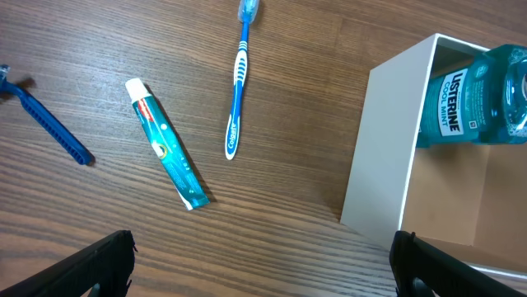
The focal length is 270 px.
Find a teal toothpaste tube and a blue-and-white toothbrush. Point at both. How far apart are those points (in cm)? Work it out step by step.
Teal toothpaste tube: pixel (156, 126), depth ≈ 26.3 cm
Blue-and-white toothbrush: pixel (242, 67), depth ≈ 28.3 cm
Offset across the image ≈ 10.5 cm
Depth offset = 28.3 - 26.3 = 2.0 cm
Straight-line distance = sqrt(offset across the image^2 + depth offset^2) = sqrt(10.5^2 + 2.0^2) = 10.7 cm
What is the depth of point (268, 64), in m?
0.301
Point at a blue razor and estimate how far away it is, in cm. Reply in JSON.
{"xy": [31, 106], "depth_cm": 25.8}
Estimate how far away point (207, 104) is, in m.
0.290
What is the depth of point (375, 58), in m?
0.321
